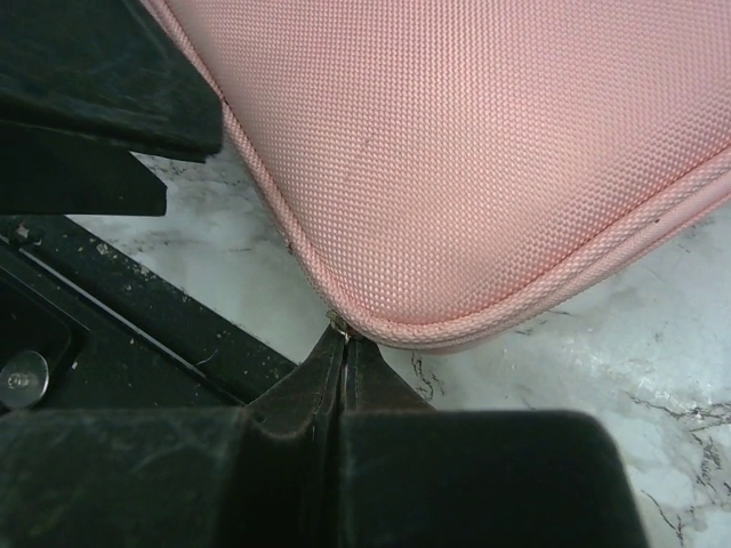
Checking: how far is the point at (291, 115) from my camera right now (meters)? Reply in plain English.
The point at (291, 115) sits 0.125 m from the camera.
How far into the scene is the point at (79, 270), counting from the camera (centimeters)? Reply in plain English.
Measured from the camera, the point at (79, 270) is 25.7 cm away.
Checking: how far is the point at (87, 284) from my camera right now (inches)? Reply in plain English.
The depth of the point at (87, 284) is 10.0 in.
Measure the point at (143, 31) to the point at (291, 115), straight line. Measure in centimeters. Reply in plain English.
Measured point to point, the point at (143, 31) and the point at (291, 115) are 4.5 cm apart.
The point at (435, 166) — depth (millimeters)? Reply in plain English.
The distance from the camera to the point at (435, 166) is 110 mm.
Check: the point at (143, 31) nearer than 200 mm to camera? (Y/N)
Y
